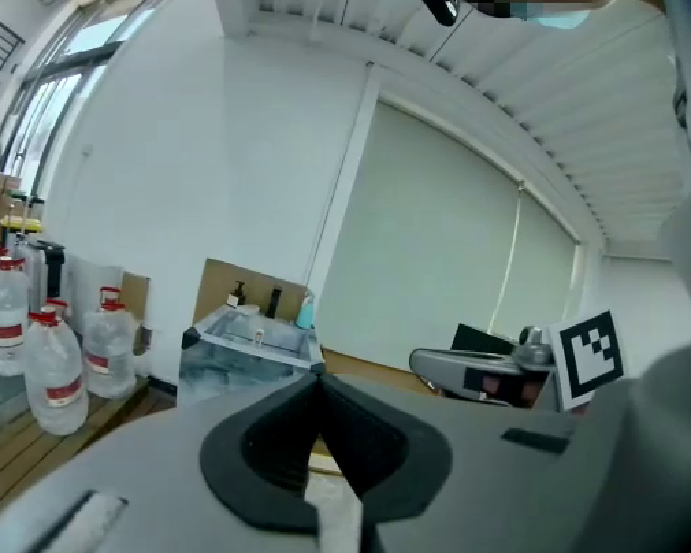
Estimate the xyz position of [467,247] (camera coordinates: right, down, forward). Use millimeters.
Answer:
(1032, -242, 1651)

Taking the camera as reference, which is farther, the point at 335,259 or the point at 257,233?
the point at 335,259

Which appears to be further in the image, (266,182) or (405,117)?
(405,117)

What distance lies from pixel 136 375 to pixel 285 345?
0.968 metres

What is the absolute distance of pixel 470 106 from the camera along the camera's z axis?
54.31 inches

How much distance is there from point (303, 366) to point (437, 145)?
187.4 centimetres

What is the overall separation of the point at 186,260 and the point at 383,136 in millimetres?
1615

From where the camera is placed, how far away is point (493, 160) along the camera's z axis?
1658 millimetres

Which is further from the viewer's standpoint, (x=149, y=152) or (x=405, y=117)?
(x=405, y=117)

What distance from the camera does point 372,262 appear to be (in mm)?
1442

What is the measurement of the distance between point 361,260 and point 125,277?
1567mm

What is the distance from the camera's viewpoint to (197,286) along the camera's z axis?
40.09 inches

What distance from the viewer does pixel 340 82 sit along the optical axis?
3.634 ft

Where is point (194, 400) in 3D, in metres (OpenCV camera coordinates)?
(-0.533, 0.463, 0.566)

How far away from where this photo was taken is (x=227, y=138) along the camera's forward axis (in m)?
0.975

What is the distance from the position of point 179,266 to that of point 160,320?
389 millimetres

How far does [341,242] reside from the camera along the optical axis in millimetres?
1373

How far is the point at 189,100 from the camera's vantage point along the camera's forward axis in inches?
34.05

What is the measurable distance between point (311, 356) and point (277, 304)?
0.392m

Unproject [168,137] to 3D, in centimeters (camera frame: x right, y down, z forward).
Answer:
(-108.7, -89.9, 86.6)

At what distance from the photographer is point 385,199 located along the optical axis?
1.425 meters
